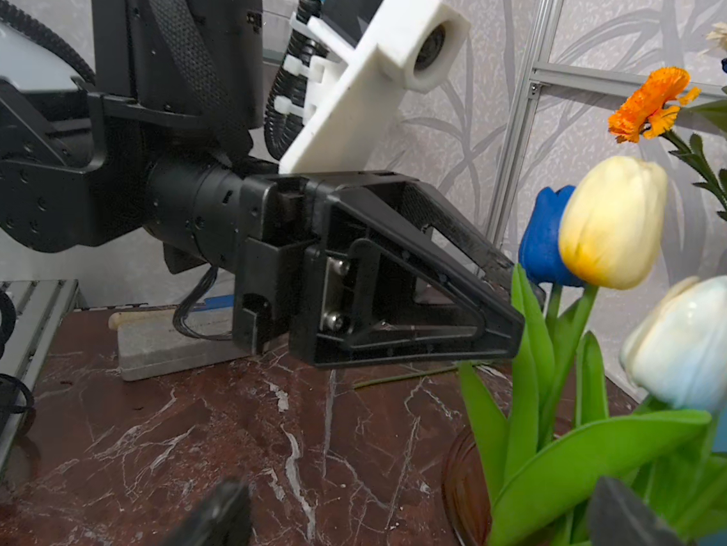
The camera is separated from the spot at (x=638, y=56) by 0.591 meters.
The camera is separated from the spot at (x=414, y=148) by 0.777 meters.
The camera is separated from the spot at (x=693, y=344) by 0.121 meters.
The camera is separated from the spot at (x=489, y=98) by 0.781 meters.
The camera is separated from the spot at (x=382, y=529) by 0.393 meters.
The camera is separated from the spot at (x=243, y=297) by 0.167 meters.
